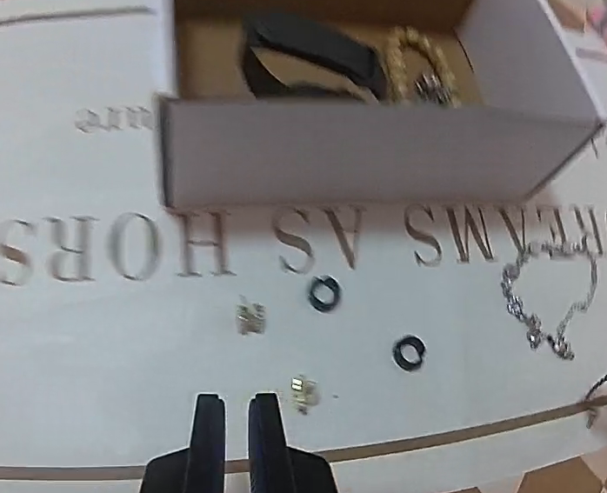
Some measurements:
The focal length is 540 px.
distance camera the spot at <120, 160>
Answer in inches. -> It's roughly 8.7 in from the lens.
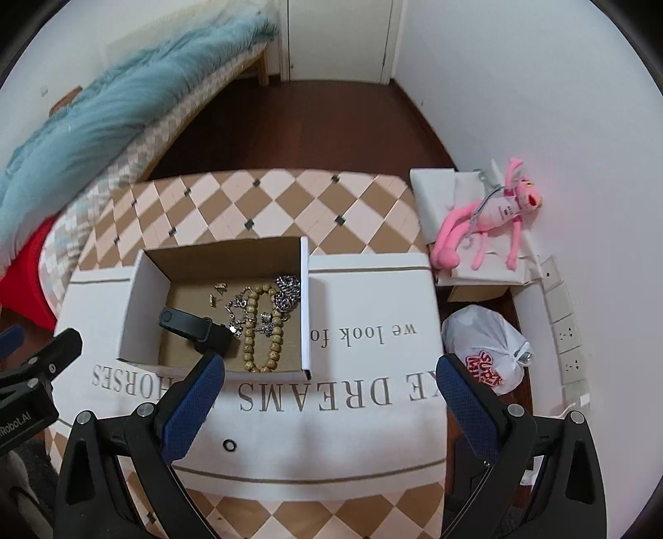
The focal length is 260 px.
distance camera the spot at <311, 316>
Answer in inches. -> It's roughly 10.7 in from the lens.
